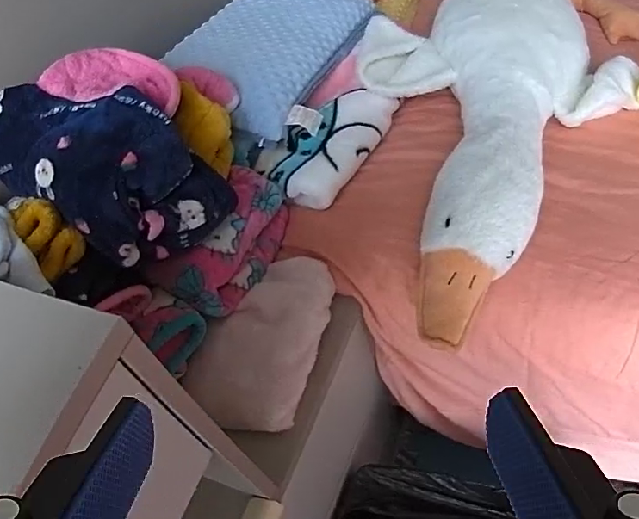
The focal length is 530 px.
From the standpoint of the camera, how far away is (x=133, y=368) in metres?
0.325

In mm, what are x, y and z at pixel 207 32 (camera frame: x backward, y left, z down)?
(-852, 195, -398)

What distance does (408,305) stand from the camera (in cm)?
65.6

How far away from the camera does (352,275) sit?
68.0 cm

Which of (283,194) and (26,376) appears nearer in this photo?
(26,376)

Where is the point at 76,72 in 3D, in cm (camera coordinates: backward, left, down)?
(-60.2, 31.4, -24.2)

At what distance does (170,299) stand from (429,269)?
0.987ft

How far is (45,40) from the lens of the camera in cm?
70.3

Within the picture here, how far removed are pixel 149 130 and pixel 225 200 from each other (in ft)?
0.399

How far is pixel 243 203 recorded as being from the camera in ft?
2.121

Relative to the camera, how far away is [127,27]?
855 mm

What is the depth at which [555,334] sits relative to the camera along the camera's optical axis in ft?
1.940

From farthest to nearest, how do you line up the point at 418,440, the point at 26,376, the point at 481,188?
the point at 418,440 → the point at 481,188 → the point at 26,376

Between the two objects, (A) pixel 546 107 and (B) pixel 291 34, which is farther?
(B) pixel 291 34

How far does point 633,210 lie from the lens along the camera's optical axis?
0.615 metres

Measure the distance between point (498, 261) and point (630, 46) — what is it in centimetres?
65.5

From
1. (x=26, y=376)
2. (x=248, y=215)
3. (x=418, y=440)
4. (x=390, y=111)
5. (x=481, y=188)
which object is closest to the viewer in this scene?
(x=26, y=376)

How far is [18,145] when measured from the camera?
573 millimetres

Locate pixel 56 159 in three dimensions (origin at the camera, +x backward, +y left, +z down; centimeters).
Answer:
(-53.0, 29.2, -11.2)

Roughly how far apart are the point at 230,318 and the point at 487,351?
0.324m

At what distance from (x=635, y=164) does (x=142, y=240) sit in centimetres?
67.2

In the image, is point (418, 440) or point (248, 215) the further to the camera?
point (418, 440)
